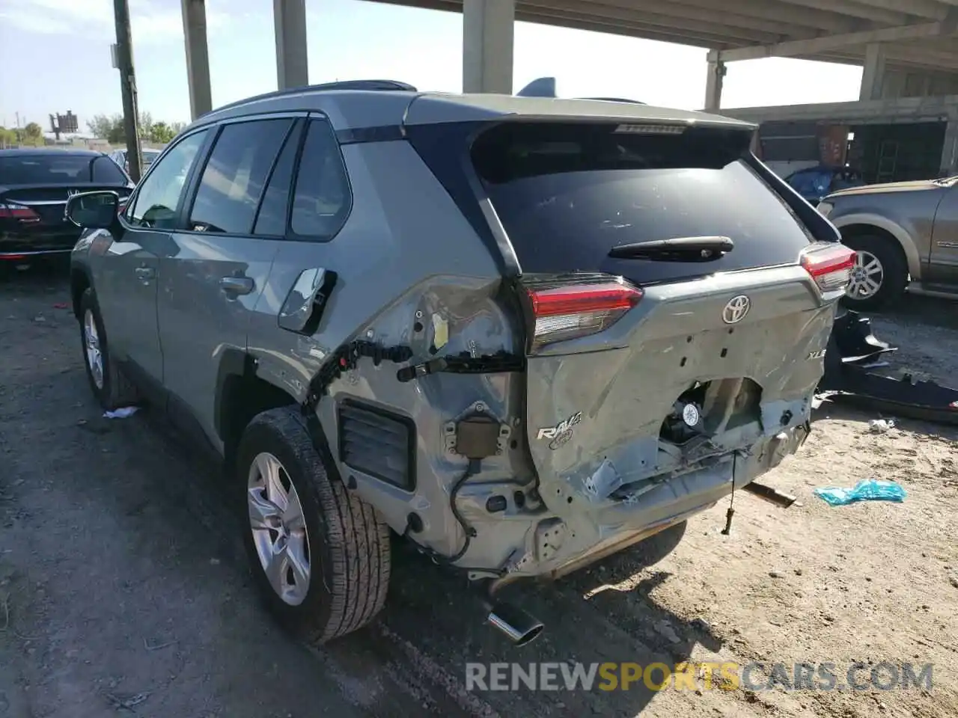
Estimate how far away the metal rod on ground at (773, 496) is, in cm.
312.1
